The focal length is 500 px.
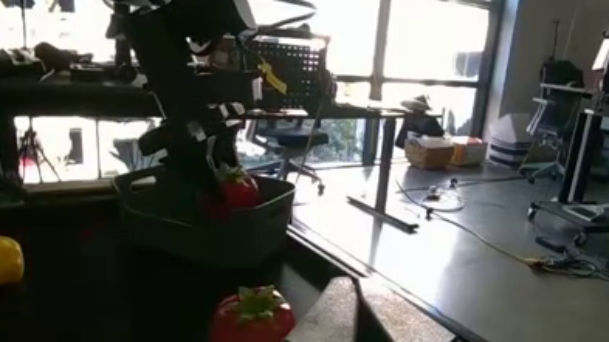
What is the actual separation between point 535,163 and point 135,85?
4.872 metres

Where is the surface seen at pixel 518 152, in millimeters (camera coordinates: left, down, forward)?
(-2230, -188, 5230)

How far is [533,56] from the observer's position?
5203 mm

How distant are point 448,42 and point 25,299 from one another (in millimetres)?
5128

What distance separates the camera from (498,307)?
234.8 cm

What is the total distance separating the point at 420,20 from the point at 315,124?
186.8cm

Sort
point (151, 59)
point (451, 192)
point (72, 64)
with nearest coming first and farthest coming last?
point (151, 59), point (72, 64), point (451, 192)

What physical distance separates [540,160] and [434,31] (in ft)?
5.553

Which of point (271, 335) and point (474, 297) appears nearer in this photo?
point (271, 335)

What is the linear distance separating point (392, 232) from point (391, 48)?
7.016 ft

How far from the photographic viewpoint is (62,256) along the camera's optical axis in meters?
0.575

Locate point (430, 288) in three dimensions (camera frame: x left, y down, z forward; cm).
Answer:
(-64.0, 59.9, 250.9)

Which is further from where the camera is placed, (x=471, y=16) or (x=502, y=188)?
(x=471, y=16)

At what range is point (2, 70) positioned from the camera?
102.4cm

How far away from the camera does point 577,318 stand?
229.6 centimetres

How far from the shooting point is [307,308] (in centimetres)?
49.3

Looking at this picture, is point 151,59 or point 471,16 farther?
point 471,16

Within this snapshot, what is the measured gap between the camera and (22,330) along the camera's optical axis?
0.418m

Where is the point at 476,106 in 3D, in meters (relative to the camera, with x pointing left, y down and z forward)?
(-1.879, -0.701, 5.530)

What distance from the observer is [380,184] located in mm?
3570

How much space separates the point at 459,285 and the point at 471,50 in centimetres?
343.1

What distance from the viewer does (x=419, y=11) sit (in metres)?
4.820

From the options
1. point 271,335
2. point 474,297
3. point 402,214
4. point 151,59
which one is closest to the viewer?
point 271,335
